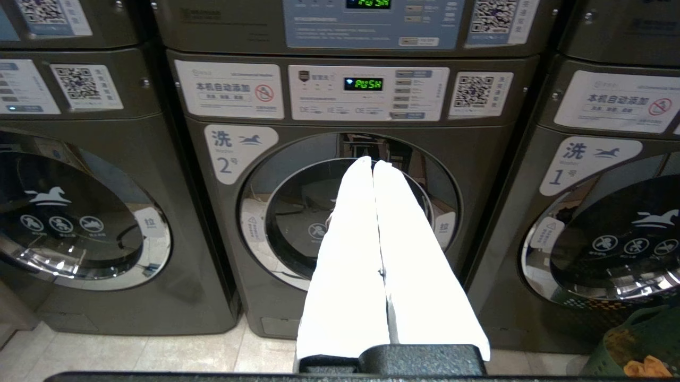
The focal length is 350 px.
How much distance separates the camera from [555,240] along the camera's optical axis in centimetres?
84.9

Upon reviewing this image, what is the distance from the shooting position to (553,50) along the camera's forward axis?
0.629 meters

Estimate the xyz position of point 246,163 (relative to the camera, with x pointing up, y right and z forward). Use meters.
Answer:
(0.066, -0.200, 0.745)

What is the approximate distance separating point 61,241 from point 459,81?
1.052 m

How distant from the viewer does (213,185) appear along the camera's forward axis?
79.5 cm

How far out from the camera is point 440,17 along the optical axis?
552 millimetres

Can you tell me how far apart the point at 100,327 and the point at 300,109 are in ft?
3.707

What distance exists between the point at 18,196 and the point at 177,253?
38.3 cm

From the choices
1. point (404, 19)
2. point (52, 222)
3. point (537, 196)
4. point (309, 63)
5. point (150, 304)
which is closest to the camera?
point (404, 19)

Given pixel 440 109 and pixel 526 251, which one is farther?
pixel 526 251

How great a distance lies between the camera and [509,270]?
0.947 m

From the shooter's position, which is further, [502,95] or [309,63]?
[502,95]

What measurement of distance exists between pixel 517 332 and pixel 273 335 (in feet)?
2.660

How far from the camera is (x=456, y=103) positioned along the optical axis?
2.145 feet

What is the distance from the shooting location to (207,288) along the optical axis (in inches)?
42.51

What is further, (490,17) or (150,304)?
(150,304)

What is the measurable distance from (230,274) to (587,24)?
1.116 m

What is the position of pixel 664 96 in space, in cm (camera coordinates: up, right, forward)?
(17.0, 56.2, 60.8)

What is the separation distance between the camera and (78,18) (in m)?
0.571

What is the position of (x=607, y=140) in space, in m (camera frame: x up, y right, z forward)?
(0.105, 0.513, 0.673)

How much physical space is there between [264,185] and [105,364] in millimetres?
946

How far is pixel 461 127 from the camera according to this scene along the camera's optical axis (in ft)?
2.265

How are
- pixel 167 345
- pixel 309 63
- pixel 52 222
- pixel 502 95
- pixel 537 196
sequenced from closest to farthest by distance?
pixel 309 63 → pixel 502 95 → pixel 537 196 → pixel 52 222 → pixel 167 345
